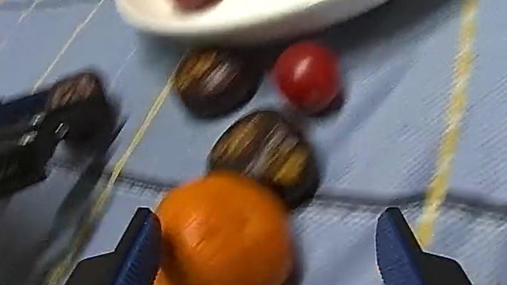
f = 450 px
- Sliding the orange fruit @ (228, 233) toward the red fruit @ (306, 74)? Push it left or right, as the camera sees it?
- right
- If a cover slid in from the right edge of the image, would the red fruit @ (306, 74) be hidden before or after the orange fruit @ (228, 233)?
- before
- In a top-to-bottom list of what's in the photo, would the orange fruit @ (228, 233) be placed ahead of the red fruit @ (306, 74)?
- no
